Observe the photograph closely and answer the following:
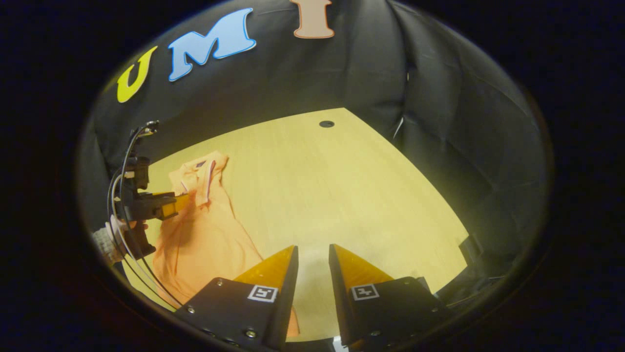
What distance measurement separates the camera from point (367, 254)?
22.3 cm

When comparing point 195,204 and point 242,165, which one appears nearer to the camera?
point 195,204

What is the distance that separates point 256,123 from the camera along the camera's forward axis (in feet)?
2.00

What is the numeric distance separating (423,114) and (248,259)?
690mm

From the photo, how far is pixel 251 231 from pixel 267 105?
1.767 feet

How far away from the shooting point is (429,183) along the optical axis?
30.7 centimetres

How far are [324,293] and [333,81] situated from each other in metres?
0.74

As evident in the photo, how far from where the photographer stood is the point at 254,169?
396mm

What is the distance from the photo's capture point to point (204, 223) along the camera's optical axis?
0.875 ft

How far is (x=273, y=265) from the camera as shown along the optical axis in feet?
0.34

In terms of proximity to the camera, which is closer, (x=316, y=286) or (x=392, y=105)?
(x=316, y=286)

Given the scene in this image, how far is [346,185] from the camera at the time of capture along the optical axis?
1.095ft

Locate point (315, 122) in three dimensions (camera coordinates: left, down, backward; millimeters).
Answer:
(-9, -249, -562)

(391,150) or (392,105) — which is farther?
(392,105)

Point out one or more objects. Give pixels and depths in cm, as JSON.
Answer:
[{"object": "shirt", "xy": [205, 230], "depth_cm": 25.7}]

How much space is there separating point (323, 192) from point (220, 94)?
54.8 centimetres

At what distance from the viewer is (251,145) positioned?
488 mm

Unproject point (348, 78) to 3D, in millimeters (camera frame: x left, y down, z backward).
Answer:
(-145, -469, -505)
